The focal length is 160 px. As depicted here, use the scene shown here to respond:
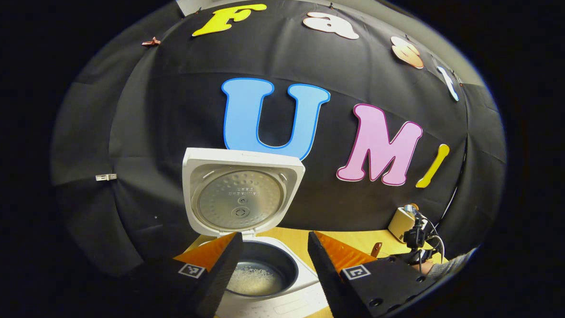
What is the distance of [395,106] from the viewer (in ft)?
1.383

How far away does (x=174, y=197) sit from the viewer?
515 mm

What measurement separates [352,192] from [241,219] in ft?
1.409

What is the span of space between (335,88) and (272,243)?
551 millimetres

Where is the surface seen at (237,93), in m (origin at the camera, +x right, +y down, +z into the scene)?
(-0.136, -0.231, 0.418)

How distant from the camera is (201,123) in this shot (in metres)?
0.445

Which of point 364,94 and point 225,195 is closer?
point 225,195

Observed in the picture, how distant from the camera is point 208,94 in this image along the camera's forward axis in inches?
16.45

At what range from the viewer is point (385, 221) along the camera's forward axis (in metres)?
0.595

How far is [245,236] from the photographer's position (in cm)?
35.3

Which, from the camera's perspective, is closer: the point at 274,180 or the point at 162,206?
the point at 274,180

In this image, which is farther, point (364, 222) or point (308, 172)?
point (364, 222)

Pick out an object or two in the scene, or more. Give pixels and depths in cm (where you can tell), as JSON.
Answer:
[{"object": "dark inner pot", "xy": [258, 277], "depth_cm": 29.2}, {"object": "white rice cooker", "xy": [277, 303]}]

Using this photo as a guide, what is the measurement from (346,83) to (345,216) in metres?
0.596

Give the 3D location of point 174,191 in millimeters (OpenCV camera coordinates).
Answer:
(-454, 152, 511)

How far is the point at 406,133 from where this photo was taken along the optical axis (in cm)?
44.3

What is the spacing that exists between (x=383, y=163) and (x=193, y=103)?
72.3 cm

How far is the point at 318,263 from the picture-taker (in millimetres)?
91
